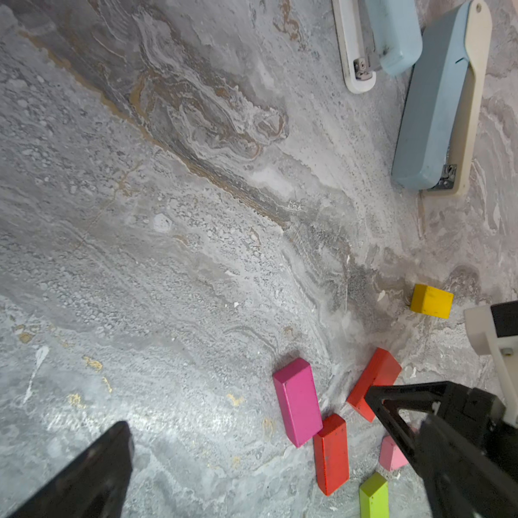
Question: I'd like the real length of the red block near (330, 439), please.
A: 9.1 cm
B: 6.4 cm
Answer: B

